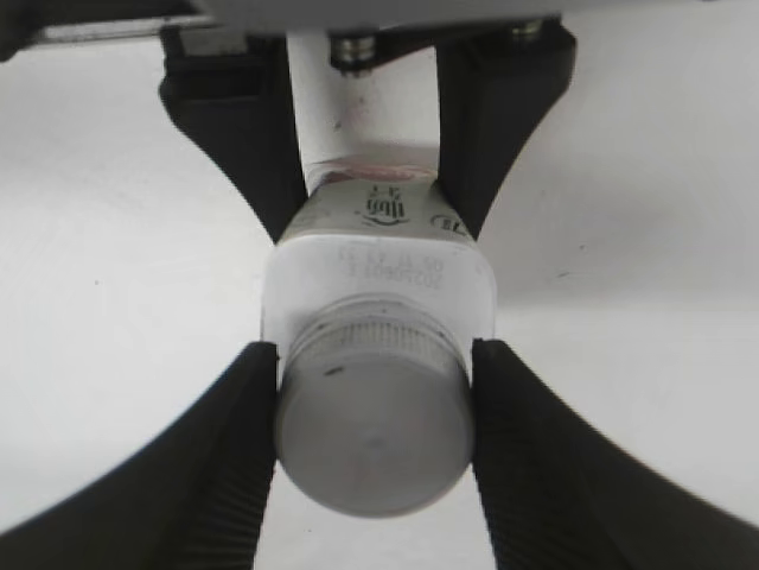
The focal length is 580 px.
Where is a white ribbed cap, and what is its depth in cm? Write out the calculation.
Position in the image: (375, 432)
Edges: (374, 301), (374, 515)
Span in the image = 515 - 301 = 214 px
Real span: about 4.1 cm
Distance from the camera = focal length * real span / span in the image = 580 * 4.1 / 214 = 11.1 cm
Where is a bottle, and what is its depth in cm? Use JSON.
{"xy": [381, 282], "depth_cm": 11.9}
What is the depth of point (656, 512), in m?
0.065
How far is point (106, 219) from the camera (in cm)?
22.4
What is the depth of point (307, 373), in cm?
10.5
